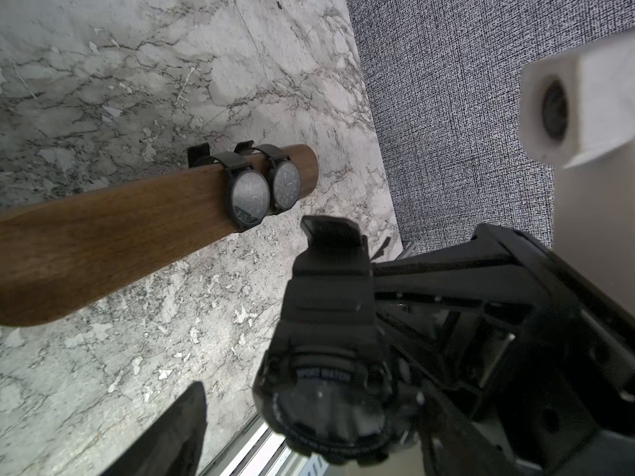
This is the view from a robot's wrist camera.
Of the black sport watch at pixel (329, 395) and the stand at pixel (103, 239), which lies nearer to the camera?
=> the black sport watch
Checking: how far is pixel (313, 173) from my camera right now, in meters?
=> approx. 0.274 meters
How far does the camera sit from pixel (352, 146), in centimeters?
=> approx. 51.8 centimeters
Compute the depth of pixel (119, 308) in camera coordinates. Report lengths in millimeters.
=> approx. 195 millimeters
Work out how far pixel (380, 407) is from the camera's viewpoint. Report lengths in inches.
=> approx. 2.9 inches
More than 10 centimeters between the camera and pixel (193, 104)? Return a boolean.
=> true
